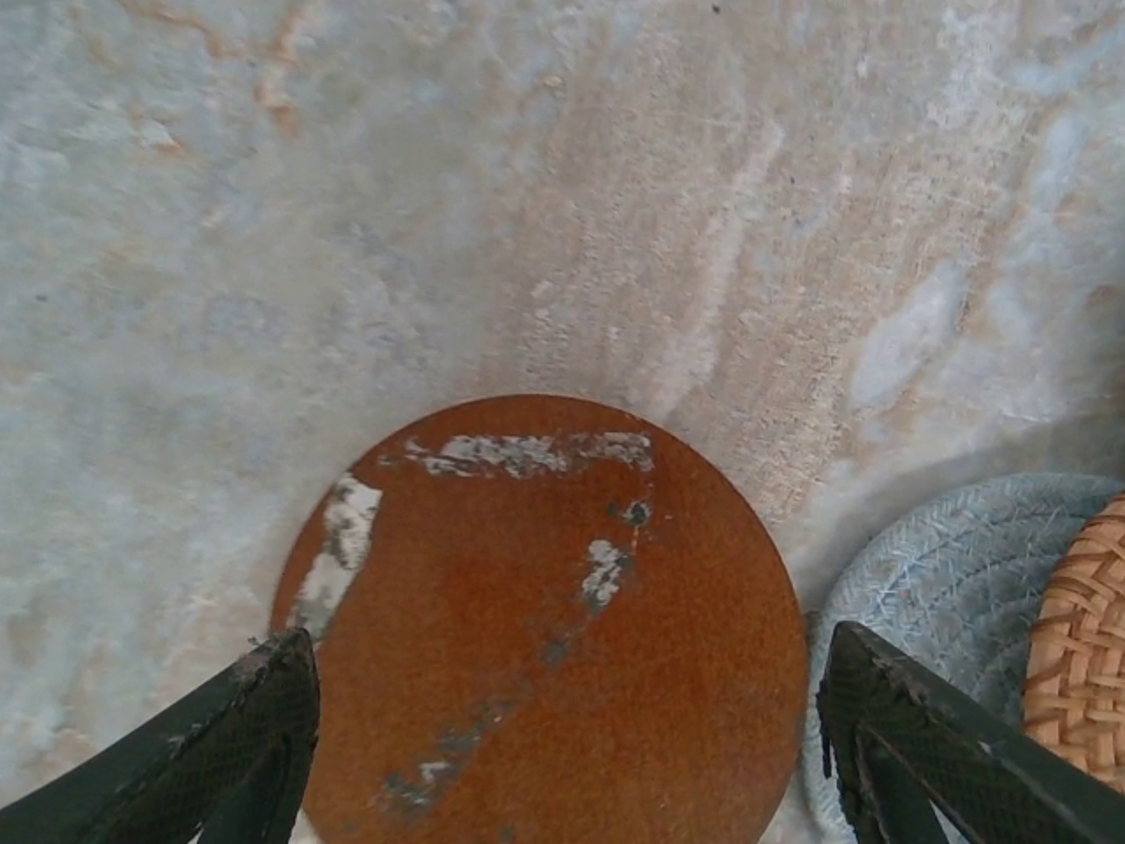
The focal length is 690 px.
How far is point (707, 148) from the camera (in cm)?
15.5
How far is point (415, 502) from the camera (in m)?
0.141
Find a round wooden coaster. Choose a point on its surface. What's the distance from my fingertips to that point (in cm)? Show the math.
Where the fingertips would meet: pixel (570, 662), depth ~ 9.6 cm
Round wooden coaster: pixel (559, 658), depth ~ 13.6 cm
Forward = object depth - fingertip depth = 13.6 - 9.6 = 4.0 cm
Right of the fingertips ~ -0.1 cm
Down from the fingertips ~ 1.3 cm
Distance = sqrt(forward**2 + right**2 + down**2) = sqrt(4.0**2 + (-0.1)**2 + 1.3**2) = 4.2 cm
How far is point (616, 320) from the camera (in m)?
0.153
